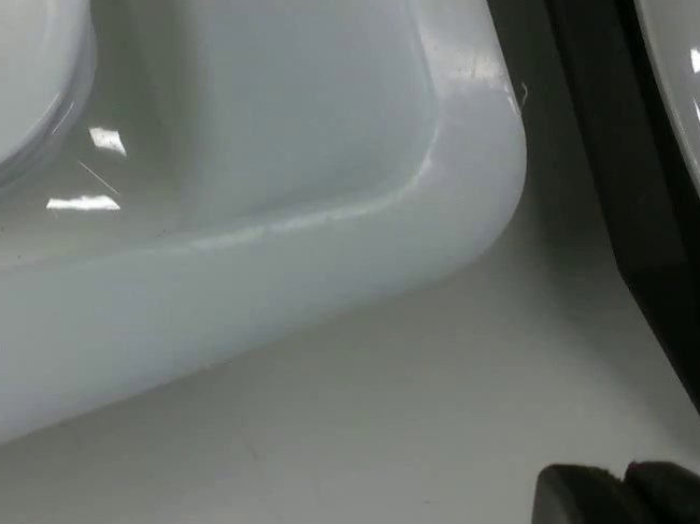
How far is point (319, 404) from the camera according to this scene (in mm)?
324

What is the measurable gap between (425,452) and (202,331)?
0.599 feet

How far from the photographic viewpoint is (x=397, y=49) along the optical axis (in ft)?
0.644

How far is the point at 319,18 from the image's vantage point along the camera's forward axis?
0.222 meters

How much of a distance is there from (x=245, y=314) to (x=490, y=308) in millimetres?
196

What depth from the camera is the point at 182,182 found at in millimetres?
315

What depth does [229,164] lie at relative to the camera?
0.290 m

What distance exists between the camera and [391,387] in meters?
0.334

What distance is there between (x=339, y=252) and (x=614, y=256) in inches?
7.30

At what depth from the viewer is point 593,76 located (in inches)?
13.76

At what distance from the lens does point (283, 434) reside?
1.040ft

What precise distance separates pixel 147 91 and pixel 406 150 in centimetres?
15.1

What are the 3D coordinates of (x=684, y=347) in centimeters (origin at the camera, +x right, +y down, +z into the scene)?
(11.1, 2.9, 34.2)

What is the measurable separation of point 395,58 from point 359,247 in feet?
0.137

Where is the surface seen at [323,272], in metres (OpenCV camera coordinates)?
(-0.005, 0.002, 0.177)

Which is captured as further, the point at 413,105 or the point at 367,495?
the point at 367,495

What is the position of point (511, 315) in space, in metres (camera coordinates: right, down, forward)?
(0.057, 0.019, 0.356)

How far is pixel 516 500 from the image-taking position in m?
0.342

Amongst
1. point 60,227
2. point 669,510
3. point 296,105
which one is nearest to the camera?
point 669,510

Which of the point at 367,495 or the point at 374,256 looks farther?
the point at 367,495

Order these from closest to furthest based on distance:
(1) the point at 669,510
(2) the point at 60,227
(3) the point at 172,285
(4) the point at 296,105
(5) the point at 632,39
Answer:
1. (1) the point at 669,510
2. (3) the point at 172,285
3. (4) the point at 296,105
4. (2) the point at 60,227
5. (5) the point at 632,39

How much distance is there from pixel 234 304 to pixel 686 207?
0.807 ft

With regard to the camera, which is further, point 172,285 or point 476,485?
point 476,485
